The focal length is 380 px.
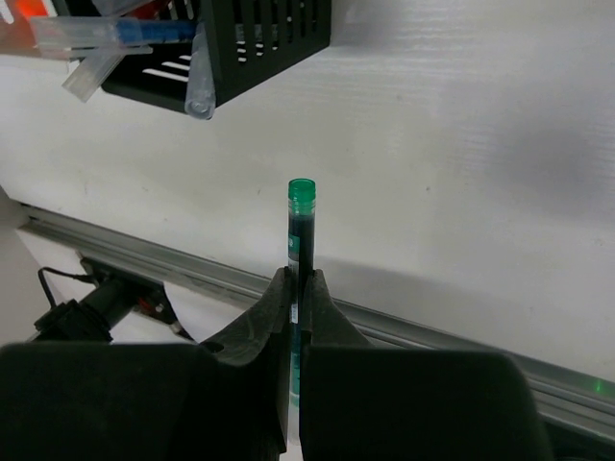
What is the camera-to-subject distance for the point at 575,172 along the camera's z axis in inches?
7.88

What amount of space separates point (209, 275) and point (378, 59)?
33.5 cm

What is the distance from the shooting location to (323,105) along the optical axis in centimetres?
25.0

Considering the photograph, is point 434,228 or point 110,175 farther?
point 110,175

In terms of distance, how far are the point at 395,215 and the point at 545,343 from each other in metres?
0.15

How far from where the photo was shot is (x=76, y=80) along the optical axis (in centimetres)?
16.4

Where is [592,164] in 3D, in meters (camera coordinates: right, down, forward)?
(0.144, -0.033, 0.194)

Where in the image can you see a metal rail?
[456, 344]

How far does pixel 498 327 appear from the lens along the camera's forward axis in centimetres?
29.0

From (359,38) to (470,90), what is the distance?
0.224 feet

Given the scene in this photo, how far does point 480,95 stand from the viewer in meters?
0.20

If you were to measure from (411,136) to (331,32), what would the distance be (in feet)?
0.26

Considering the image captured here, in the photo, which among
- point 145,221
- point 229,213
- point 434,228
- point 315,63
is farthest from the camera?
point 145,221

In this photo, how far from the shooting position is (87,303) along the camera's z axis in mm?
531

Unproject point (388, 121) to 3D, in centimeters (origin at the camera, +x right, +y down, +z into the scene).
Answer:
(4.5, -6.6, 23.5)

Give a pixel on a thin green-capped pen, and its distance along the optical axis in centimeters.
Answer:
(301, 230), 13.1 centimeters

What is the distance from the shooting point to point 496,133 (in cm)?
20.8

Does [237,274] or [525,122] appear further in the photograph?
[237,274]

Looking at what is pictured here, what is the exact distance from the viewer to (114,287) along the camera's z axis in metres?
0.56
